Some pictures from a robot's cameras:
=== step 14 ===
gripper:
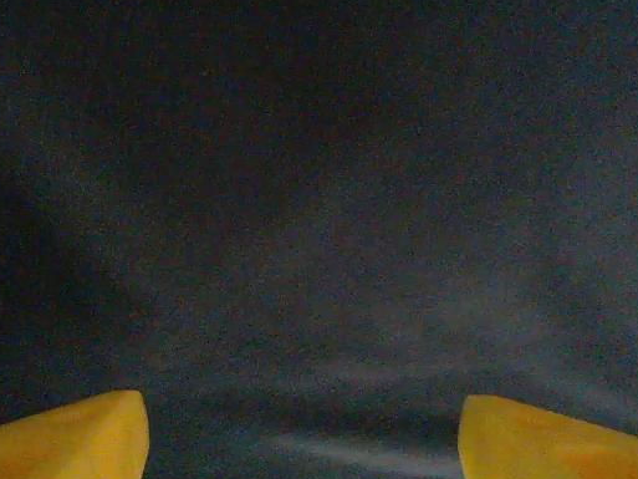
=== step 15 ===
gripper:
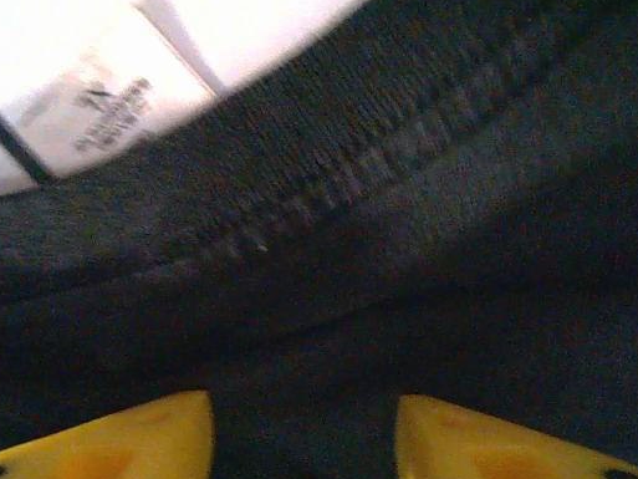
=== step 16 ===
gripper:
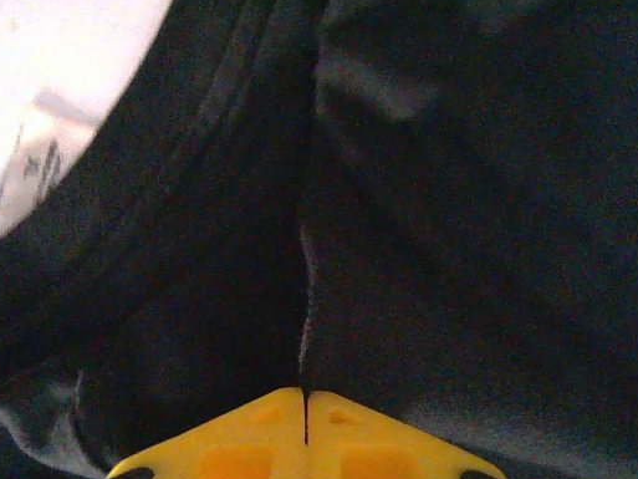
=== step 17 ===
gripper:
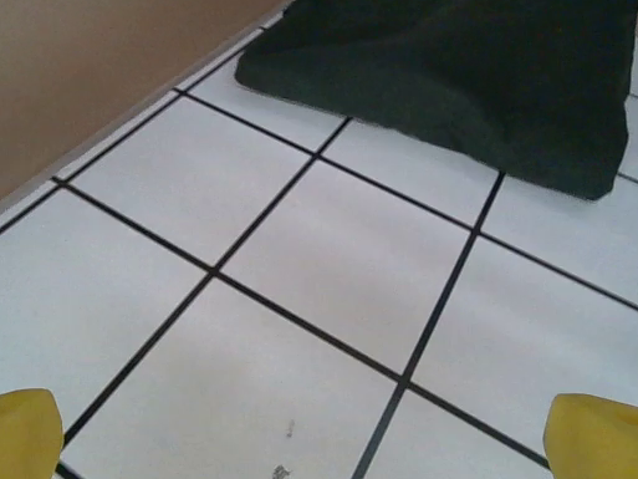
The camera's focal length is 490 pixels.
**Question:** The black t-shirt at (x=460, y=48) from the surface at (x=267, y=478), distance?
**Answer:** Straight-line distance, the black t-shirt at (x=460, y=48) to the surface at (x=267, y=478): 26.2 centimetres.

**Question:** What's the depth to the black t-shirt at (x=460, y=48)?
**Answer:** The black t-shirt at (x=460, y=48) lies at roughly 30.5 centimetres from the camera.

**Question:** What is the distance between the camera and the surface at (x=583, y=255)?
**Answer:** The surface at (x=583, y=255) lies at roughly 26.8 centimetres from the camera.

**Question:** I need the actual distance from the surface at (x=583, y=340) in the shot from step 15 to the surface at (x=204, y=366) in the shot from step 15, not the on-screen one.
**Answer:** As the crow flies, the surface at (x=583, y=340) in the shot from step 15 to the surface at (x=204, y=366) in the shot from step 15 is 7.2 centimetres.

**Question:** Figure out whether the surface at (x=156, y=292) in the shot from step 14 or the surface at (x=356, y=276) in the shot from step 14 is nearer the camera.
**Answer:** Depth-wise, of the surface at (x=356, y=276) in the shot from step 14 and the surface at (x=156, y=292) in the shot from step 14, the nearer is the surface at (x=156, y=292) in the shot from step 14.

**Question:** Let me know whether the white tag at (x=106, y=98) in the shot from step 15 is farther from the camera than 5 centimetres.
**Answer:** Yes.

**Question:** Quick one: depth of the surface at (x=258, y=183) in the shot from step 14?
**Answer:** The depth at the surface at (x=258, y=183) in the shot from step 14 is 11.0 centimetres.

